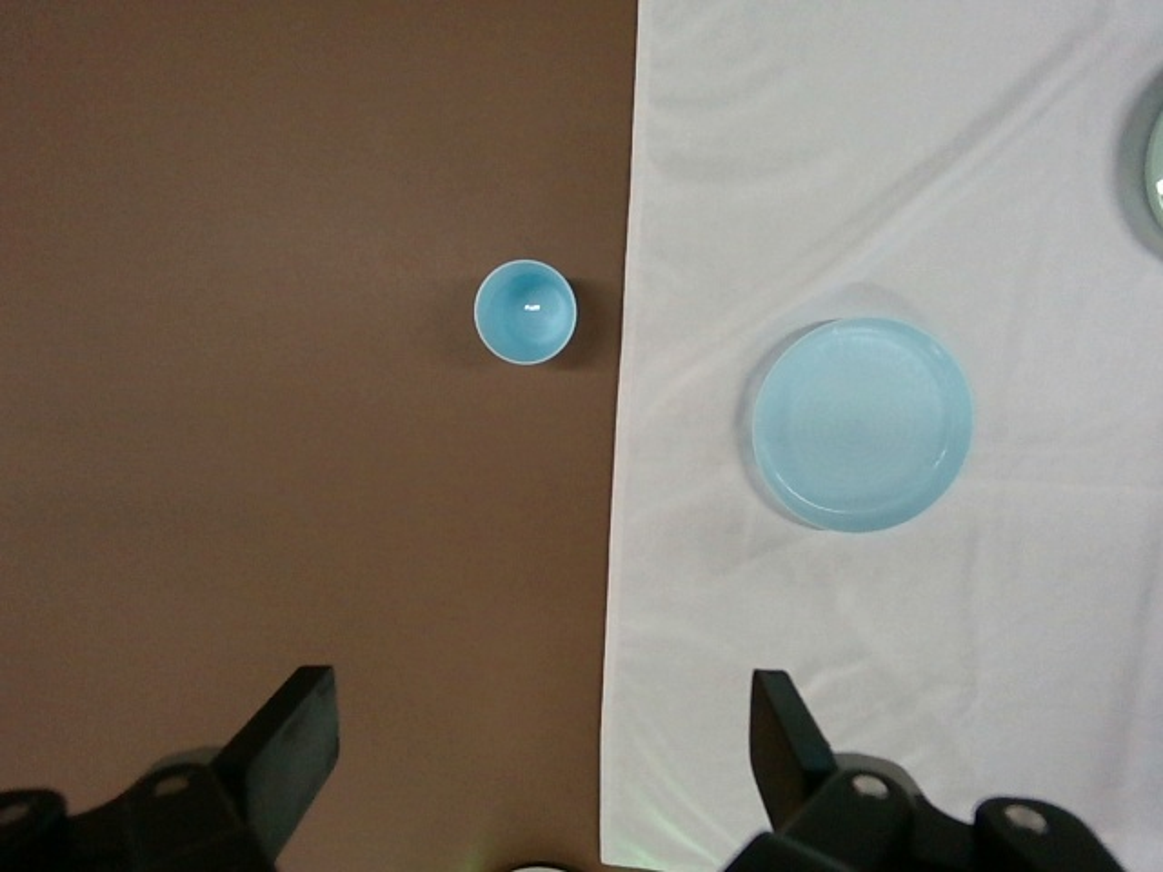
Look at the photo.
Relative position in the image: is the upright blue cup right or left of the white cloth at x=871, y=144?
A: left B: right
A
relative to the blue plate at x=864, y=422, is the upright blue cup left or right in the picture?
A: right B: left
B
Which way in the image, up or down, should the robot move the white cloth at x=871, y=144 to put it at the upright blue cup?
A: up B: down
B
